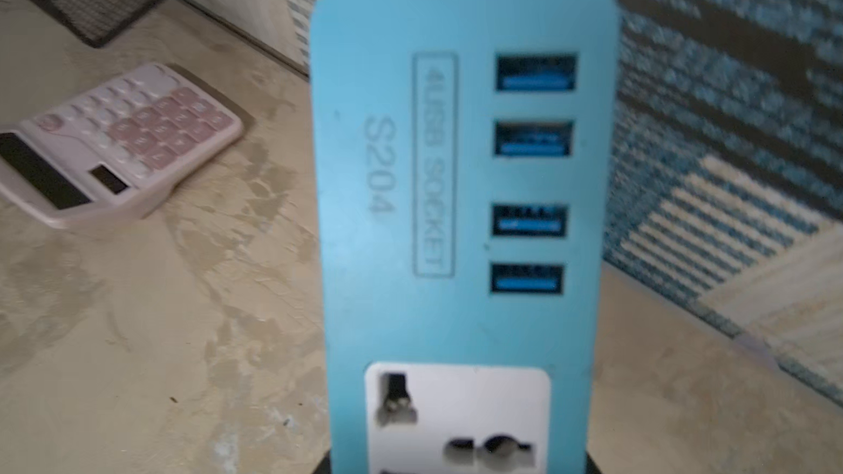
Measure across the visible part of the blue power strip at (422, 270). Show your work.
Actual size ~ 4.5 cm
Opposite edges: (323, 270), (599, 270)
Size in the image = 599 - 323 = 276 px
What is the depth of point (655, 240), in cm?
26.7
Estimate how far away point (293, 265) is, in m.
0.275
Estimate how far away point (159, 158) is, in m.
0.279
